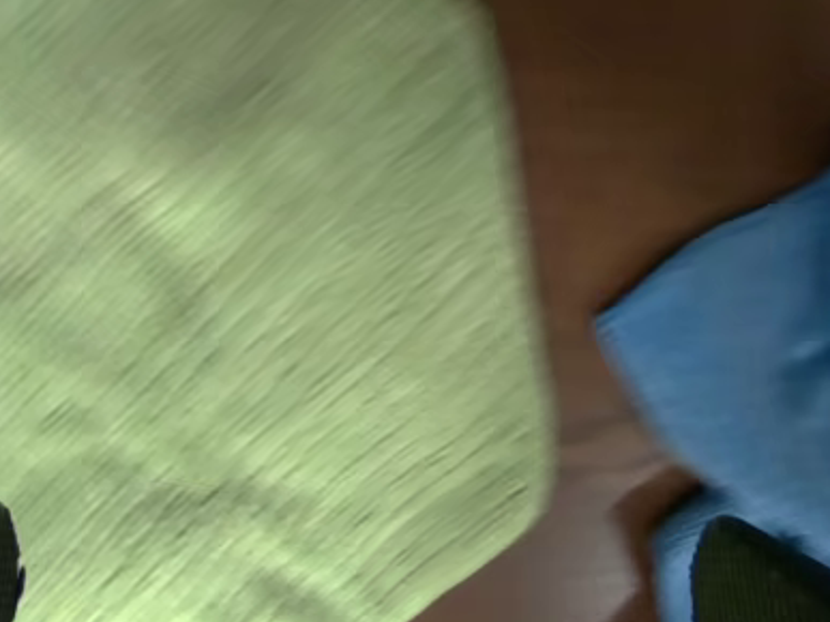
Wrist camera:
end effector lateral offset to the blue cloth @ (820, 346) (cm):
right: 16.8
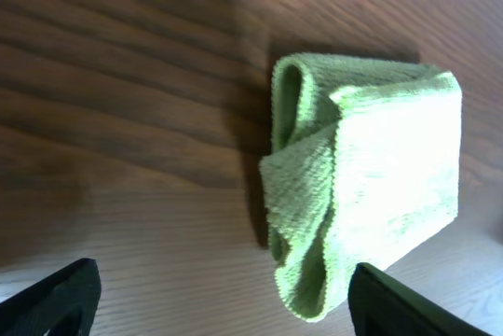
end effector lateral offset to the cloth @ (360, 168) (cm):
right: 6.0
